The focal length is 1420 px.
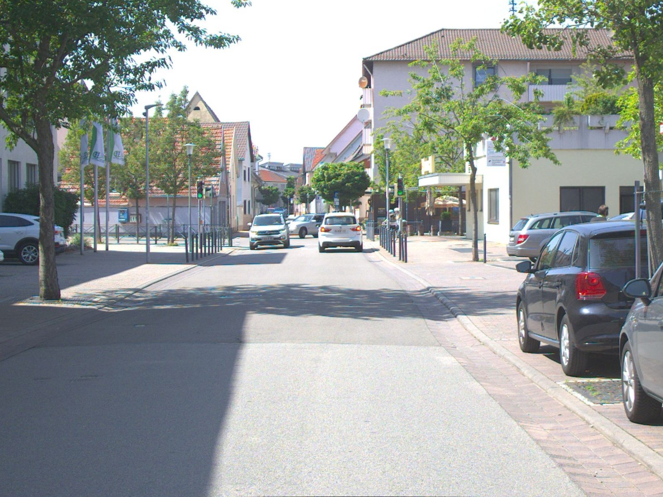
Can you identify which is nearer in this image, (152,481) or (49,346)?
(152,481)

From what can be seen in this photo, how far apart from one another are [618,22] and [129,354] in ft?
24.6

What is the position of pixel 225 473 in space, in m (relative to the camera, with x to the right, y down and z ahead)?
(-0.68, 1.43, 9.08)

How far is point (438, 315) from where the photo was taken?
21.4m

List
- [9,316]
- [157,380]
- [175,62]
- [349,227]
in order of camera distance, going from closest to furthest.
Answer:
[157,380] → [9,316] → [175,62] → [349,227]

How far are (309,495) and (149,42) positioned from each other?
17.8 m

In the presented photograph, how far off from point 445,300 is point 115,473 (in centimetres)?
1642

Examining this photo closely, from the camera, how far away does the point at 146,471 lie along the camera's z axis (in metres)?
9.18

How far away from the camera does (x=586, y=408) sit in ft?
37.8

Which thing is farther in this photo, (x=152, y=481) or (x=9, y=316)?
(x=9, y=316)

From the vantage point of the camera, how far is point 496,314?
2103 centimetres

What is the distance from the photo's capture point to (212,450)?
9.92 meters

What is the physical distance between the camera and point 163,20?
84.6 ft

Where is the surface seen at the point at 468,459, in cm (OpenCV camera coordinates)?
(92, 140, 945)

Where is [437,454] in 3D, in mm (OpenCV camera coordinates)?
(723, 1391, 9637)

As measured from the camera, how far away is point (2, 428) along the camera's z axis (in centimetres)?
1139

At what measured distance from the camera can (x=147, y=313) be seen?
22947 mm

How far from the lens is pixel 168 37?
25.7 m

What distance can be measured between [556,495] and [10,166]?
42378mm

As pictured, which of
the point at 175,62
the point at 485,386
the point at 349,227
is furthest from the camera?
the point at 349,227

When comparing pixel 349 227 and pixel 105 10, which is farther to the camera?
pixel 349 227

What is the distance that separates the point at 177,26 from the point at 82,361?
13.6m

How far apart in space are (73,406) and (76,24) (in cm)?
1306
